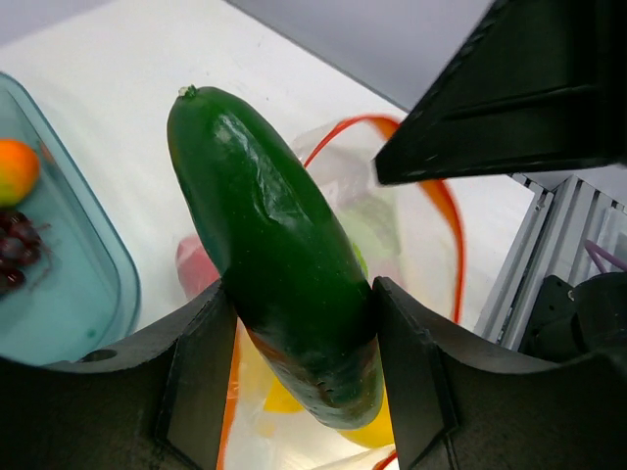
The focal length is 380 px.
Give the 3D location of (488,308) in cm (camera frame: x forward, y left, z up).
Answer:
(45.3, -20.6, -8.4)

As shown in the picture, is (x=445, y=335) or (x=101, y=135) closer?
(x=445, y=335)

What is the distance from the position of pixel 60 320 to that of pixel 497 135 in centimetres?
39.3

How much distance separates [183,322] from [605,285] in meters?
0.38

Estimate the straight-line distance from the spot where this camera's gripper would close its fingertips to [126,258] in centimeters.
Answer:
22.6

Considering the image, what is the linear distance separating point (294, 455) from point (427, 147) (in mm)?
303

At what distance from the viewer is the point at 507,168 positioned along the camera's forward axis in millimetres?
137

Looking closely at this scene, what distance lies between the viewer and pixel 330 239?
0.367 ft

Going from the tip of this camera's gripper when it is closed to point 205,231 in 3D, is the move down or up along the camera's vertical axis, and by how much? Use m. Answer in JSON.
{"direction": "up", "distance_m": 0.021}

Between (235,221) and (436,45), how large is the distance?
60.3 cm

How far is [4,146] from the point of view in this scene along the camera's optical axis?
0.37 m

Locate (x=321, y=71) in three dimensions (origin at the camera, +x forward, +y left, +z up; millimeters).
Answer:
(614, -11, 269)

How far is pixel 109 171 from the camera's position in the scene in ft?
1.47

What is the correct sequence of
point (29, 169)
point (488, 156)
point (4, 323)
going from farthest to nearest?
1. point (29, 169)
2. point (4, 323)
3. point (488, 156)

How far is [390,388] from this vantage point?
0.401 ft

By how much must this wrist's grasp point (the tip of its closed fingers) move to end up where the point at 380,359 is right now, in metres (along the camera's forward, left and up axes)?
(0.000, -0.028, -0.028)

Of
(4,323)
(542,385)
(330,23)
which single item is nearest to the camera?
(542,385)

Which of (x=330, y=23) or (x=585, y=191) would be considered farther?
(x=330, y=23)

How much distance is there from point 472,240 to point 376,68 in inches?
14.07

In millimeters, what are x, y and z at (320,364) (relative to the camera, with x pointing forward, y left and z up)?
(126, -2, -42)

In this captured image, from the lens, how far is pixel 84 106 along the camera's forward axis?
0.49 m

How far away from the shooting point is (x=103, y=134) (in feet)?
1.55

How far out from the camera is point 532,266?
0.50 meters

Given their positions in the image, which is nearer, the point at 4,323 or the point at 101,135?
the point at 4,323

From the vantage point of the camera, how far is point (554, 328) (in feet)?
1.33

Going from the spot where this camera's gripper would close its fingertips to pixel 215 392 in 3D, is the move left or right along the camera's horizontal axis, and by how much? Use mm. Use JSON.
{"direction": "left", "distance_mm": 26}

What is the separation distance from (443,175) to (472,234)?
1.273 feet
